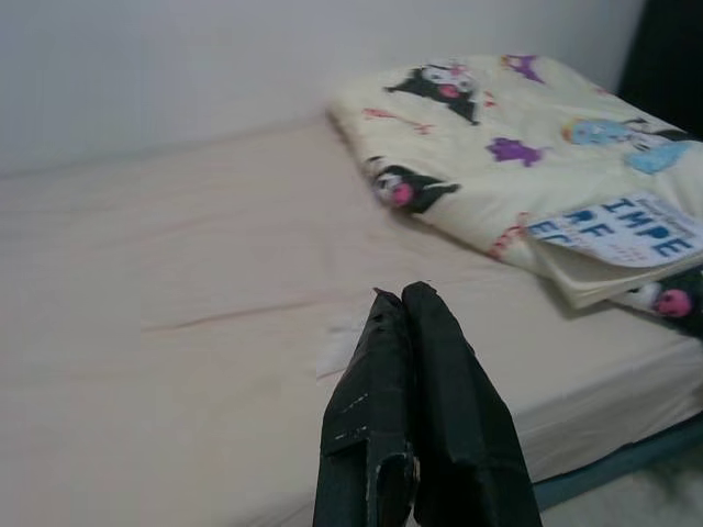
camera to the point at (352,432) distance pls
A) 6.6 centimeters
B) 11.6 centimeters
A) 6.6 centimeters
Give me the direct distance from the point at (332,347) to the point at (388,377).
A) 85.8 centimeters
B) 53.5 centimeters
B) 53.5 centimeters
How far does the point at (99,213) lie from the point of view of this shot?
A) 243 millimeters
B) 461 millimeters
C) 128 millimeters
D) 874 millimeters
D) 874 millimeters
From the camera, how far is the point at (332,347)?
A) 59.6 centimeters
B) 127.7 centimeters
A) 59.6 centimeters
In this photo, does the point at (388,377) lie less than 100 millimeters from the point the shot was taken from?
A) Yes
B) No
A) Yes
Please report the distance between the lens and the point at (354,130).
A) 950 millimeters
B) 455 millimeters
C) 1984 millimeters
A) 950 millimeters
